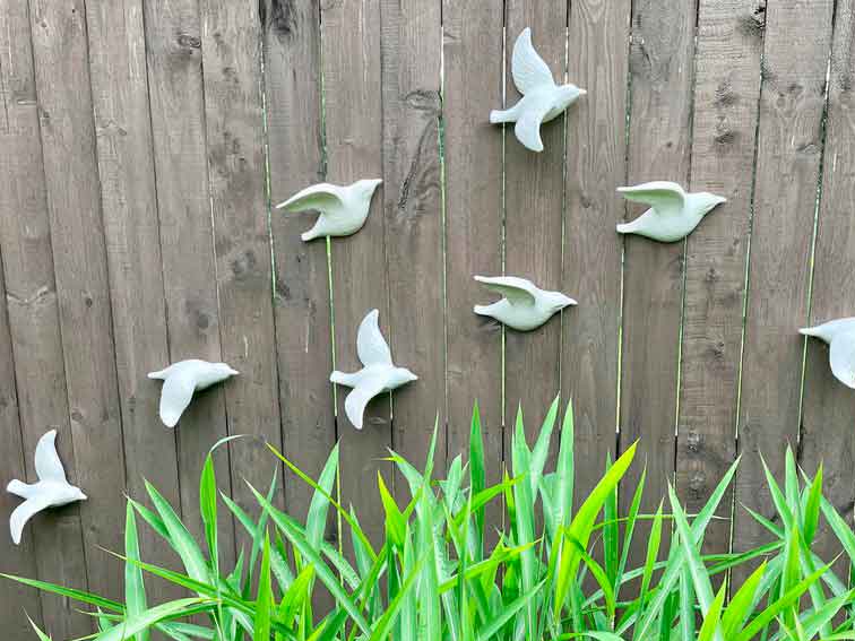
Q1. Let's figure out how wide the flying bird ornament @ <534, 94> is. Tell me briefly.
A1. Something like 20 cm.

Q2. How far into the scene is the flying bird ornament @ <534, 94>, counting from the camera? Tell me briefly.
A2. Roughly 266 cm from the viewpoint.

